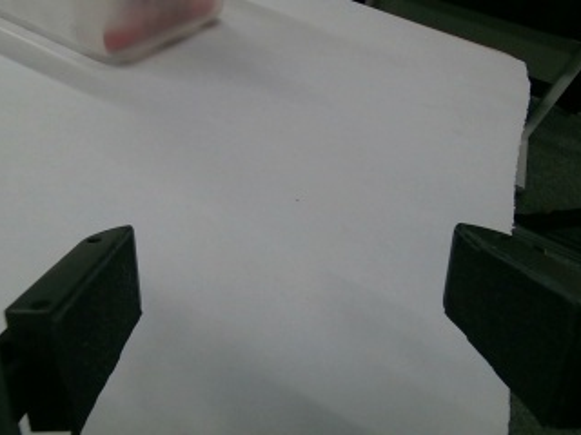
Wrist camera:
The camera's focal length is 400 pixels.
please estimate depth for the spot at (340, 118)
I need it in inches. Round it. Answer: 10 inches.
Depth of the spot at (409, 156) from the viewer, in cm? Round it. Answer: 24 centimetres.
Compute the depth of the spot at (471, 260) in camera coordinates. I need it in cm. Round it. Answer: 9 centimetres.
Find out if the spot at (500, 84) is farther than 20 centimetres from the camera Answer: Yes.
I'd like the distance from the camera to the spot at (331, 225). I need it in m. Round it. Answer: 0.19 metres.
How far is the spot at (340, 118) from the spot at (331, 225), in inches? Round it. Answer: 4 inches.
